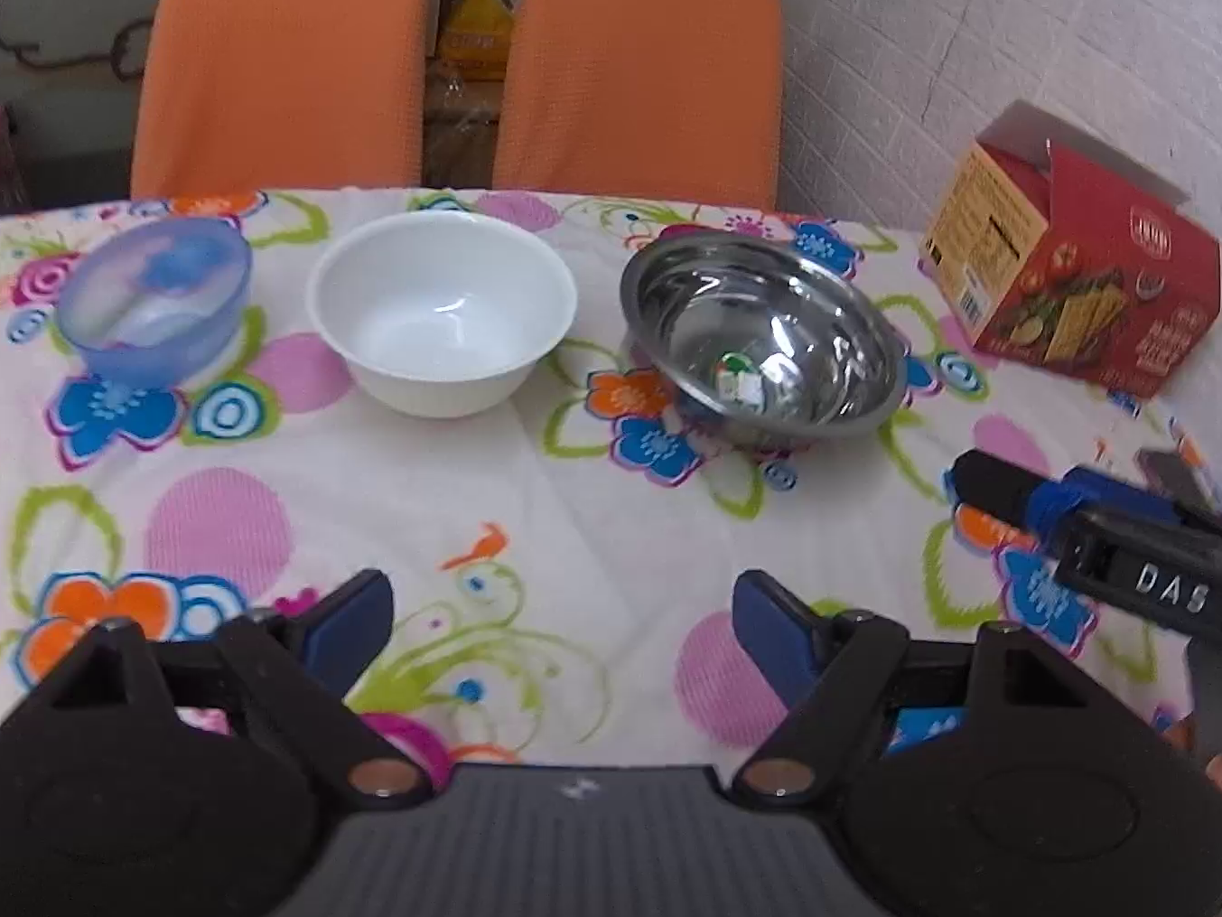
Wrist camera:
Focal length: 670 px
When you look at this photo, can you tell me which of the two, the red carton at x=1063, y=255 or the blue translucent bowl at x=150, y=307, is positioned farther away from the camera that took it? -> the red carton
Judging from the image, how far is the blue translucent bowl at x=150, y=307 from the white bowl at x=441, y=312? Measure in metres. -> about 0.163 m
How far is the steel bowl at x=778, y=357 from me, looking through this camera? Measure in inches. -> about 13.5 in
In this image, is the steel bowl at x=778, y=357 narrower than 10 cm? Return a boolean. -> false
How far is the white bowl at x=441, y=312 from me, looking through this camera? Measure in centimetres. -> about 32.9 cm
